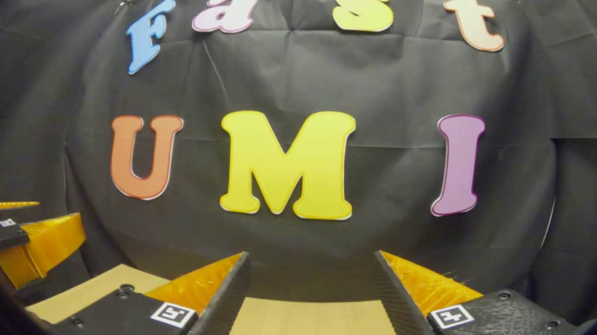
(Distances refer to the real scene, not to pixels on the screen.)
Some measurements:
> How far off is point (213, 88) from point (487, 43)?
Approximately 87.6 cm
> So how far away from us is point (487, 43) in this picture?
Approximately 50.9 cm
> Measure the straight-line distance from point (441, 50) to point (268, 238).
Approximately 78.3 cm
